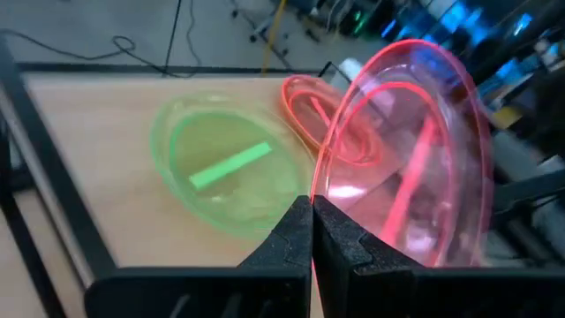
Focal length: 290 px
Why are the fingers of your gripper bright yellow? They aren't yellow; the gripper's fingers are black.
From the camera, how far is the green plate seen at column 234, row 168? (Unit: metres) Approx. 0.246m
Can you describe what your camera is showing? My dark gripper is in front of a tilted, see-through pinkish-red dish, with a green dish and another reddish one behind it, and there are cables and blurry clutter in the background.
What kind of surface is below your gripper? It's a flat, light tan tabletop that looks like wood.
